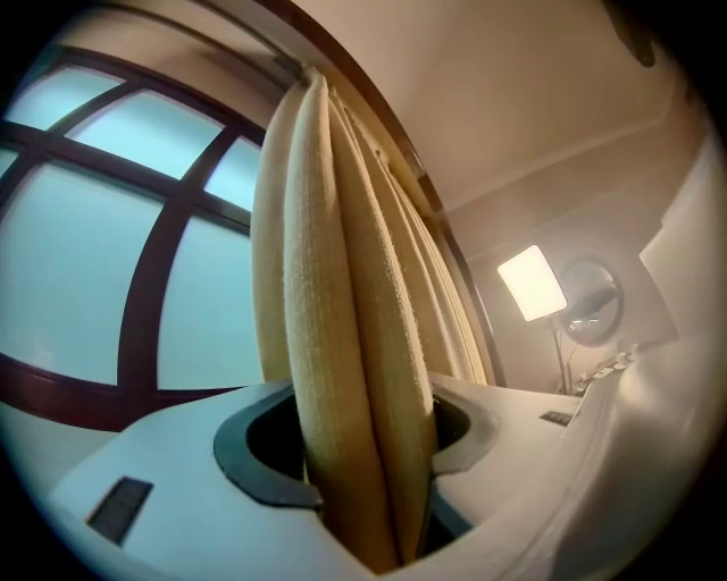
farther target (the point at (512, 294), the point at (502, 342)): The point at (502, 342).
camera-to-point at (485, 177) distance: 1.38 m.
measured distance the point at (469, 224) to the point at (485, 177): 0.54 m.
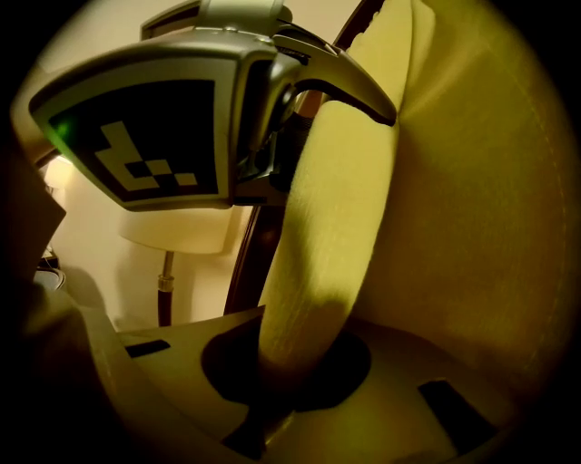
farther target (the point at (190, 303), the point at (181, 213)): The point at (190, 303).
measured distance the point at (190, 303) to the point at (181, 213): 0.42 m.
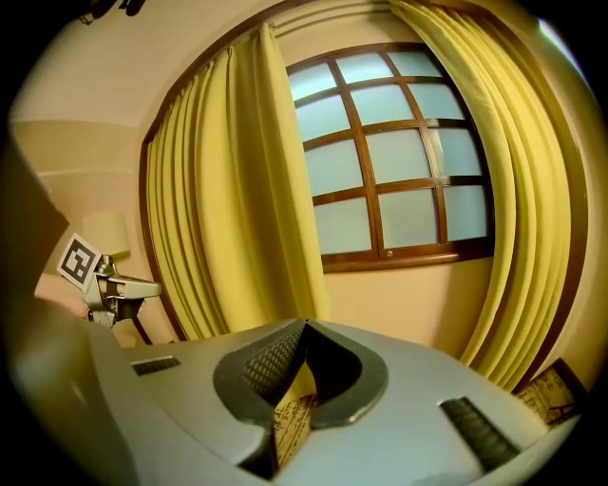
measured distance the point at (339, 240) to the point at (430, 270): 0.41 m.
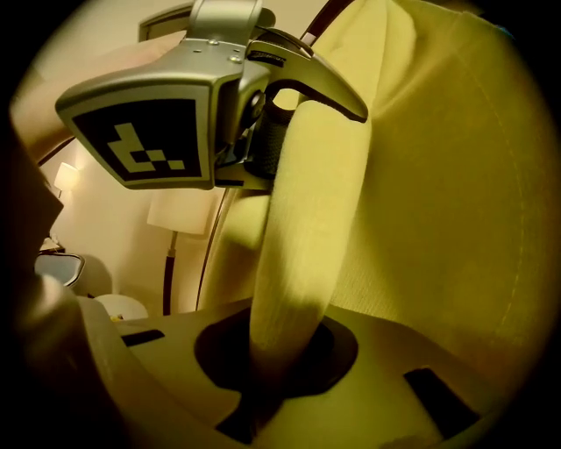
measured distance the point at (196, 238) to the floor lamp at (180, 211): 0.26 m.
